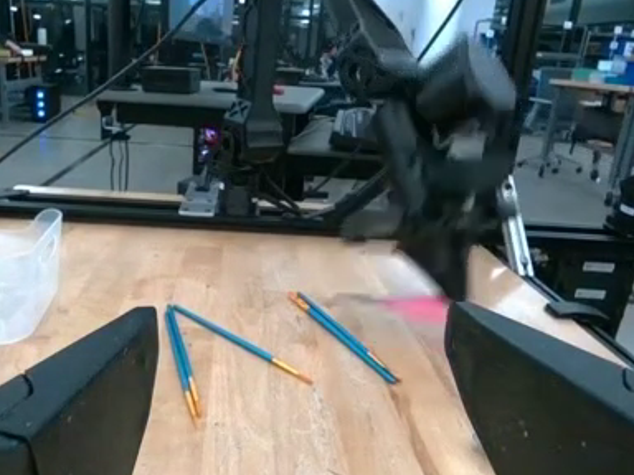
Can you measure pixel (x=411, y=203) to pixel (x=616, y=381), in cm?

43.1 cm

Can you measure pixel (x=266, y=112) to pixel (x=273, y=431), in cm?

46.3 cm

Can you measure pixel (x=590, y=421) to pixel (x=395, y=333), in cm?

45.7 cm

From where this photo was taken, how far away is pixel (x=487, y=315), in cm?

10.2 cm

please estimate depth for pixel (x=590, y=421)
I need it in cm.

7.2 cm

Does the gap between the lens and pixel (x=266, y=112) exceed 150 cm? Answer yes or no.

No

